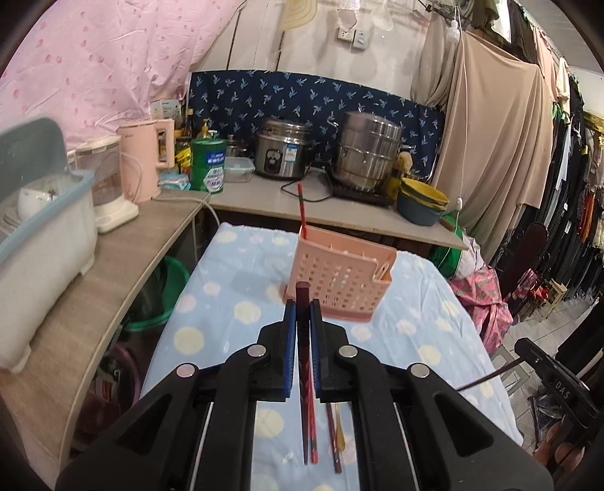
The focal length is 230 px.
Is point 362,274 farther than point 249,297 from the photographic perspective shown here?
No

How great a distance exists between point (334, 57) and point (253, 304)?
1305 millimetres

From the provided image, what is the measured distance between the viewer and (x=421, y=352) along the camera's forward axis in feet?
1.25

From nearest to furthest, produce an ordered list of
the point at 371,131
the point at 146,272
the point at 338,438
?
the point at 338,438 < the point at 146,272 < the point at 371,131

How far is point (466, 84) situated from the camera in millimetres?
776

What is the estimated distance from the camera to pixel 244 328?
368 mm

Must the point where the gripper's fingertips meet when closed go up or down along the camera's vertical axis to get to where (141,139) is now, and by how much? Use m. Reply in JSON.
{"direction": "up", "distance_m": 0.328}

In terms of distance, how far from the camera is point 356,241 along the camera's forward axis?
41.7cm

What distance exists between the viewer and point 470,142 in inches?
37.33

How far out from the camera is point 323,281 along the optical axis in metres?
0.40

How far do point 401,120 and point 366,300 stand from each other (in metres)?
1.12

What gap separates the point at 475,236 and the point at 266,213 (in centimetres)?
133.4

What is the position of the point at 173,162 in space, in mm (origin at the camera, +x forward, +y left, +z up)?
(590, 390, 247)

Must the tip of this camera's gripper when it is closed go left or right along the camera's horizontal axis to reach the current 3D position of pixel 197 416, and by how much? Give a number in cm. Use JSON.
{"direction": "left", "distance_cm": 3.1}

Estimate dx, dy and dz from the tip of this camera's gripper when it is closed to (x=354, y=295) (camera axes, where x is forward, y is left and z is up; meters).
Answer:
(0.274, -0.093, -0.055)

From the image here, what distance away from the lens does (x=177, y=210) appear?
57.2 centimetres

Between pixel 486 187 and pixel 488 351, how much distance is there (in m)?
0.93

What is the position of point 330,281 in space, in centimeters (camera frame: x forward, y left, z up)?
(39.4, -4.8, -6.3)

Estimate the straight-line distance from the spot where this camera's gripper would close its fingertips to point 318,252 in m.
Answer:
0.24

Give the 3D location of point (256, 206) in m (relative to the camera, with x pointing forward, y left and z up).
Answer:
(0.733, 0.147, 0.124)

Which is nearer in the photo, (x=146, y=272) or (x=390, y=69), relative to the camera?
(x=146, y=272)

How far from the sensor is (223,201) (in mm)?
726

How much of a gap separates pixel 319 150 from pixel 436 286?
0.94 m

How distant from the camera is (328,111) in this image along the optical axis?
1.05 m

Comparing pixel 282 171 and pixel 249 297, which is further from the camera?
pixel 282 171

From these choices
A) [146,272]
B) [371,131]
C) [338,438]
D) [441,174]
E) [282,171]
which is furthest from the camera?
[441,174]

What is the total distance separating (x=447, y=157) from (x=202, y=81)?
1397 mm
